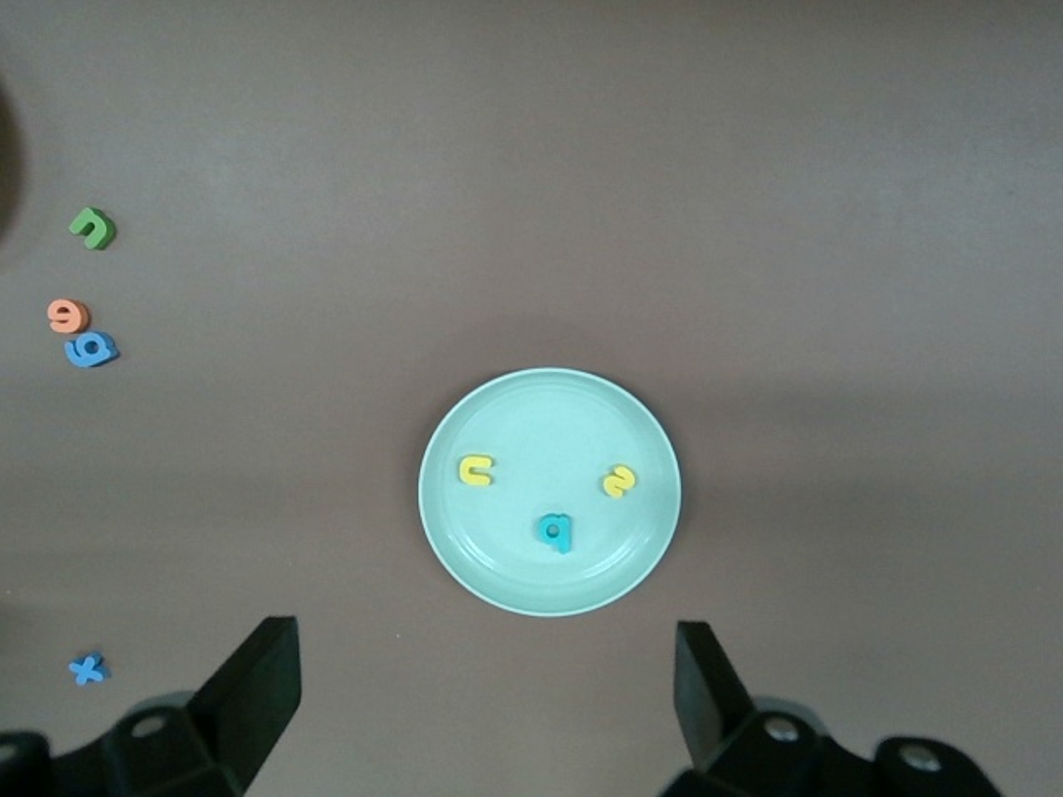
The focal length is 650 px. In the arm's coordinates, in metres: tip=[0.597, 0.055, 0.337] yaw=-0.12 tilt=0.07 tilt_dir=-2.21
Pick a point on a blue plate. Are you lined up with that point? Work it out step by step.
Blue plate: pixel (548, 488)
Spot straight below the gripper: (531, 404)
Offset right in the image ≈ 0.012 m
Offset up in the image ≈ -0.068 m
Image right, in the arm's axes = (cos(yaw), sin(yaw)) = (cos(-0.12), sin(-0.12)) = (0.993, -0.120)
Image up, in the arm's axes = (-sin(yaw), cos(yaw)) = (0.120, 0.993)
Move = offset right × image right + offset up × image up = 0.012 × (0.993, -0.120) + (-0.068) × (0.120, 0.993) = (0.004, -0.069) m
New position = tip + move = (0.597, 0.055) + (0.004, -0.069) = (0.601, -0.014) m
Length of the move = √(0.004² + (-0.069)²) = 0.069 m
Lined up (within 0.02 m)? 0.069 ≥ 0.02, so no
